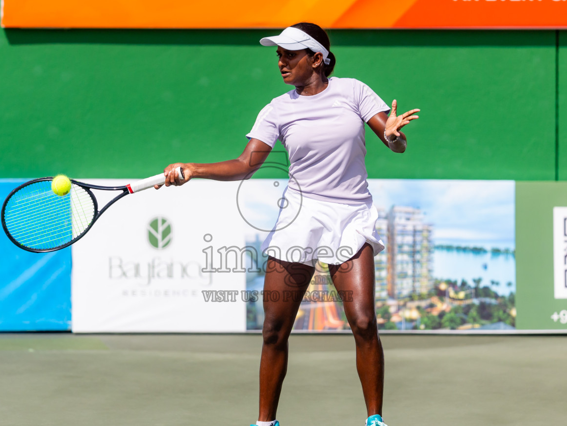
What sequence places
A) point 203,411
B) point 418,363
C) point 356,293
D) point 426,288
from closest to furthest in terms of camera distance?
point 356,293
point 203,411
point 418,363
point 426,288

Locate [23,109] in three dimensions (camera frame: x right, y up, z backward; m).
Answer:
(-2.44, 0.97, -15.87)

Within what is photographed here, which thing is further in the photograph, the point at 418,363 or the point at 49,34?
the point at 49,34

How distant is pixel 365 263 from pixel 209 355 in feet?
20.1

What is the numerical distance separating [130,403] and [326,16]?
6.60 meters

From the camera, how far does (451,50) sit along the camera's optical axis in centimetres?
1585

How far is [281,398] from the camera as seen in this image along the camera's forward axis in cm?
1005

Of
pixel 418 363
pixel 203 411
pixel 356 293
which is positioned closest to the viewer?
pixel 356 293

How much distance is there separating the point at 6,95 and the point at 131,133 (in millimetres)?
1221

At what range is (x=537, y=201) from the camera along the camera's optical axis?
1497cm

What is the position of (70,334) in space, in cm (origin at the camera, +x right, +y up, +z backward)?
(-188, -107, -1489)

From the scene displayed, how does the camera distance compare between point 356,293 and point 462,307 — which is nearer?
point 356,293

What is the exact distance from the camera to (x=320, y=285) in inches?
573

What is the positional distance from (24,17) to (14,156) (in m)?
1.32

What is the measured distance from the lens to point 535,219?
1494cm

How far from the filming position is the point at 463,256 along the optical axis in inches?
585

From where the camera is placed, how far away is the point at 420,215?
14880 mm

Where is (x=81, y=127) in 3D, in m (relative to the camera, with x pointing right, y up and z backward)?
(-1.90, 0.80, -15.89)

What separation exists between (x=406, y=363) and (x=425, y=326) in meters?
2.57

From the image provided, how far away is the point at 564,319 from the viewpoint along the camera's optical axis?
14.8 m

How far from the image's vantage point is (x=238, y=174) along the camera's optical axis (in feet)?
23.5

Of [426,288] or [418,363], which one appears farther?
[426,288]

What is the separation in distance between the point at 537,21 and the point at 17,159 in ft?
16.5
